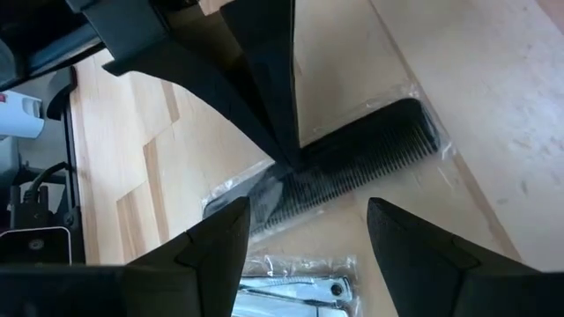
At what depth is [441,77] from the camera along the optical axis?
0.11 metres

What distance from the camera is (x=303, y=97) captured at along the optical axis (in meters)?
0.14

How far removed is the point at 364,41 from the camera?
0.418ft

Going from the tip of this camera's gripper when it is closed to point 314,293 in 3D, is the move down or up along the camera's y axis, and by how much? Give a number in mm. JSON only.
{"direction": "down", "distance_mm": 39}

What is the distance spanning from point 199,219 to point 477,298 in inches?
5.64

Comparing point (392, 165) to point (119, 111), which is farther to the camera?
point (119, 111)

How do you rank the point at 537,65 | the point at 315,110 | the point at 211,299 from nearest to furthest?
1. the point at 211,299
2. the point at 537,65
3. the point at 315,110

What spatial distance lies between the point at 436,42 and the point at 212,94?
0.293ft

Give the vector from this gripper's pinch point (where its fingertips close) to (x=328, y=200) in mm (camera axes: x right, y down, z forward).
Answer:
(10, 0, 18)

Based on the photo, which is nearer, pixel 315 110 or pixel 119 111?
pixel 315 110

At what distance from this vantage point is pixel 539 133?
9.1 cm

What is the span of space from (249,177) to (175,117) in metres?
0.08

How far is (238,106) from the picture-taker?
0.11 metres

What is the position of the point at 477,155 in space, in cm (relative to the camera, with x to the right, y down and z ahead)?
(6.8, -0.1, 9.9)

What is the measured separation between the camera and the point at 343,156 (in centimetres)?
12.6

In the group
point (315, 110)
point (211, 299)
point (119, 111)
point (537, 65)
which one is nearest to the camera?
point (211, 299)

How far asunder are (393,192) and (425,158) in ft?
0.06

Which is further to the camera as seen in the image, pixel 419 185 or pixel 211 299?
pixel 419 185

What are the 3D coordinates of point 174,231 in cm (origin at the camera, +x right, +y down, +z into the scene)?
(-6.7, 4.5, 17.8)

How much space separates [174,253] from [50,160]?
0.31m

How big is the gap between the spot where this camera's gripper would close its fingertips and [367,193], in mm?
27

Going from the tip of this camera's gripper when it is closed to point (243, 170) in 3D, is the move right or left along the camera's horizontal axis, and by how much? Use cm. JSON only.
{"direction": "left", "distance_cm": 3.1}

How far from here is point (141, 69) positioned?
0.319 ft

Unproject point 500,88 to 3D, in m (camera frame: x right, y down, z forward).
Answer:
(0.076, -0.025, 0.098)

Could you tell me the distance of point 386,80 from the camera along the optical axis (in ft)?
0.39

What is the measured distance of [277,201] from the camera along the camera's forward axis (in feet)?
0.47

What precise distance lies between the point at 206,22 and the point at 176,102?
0.318ft
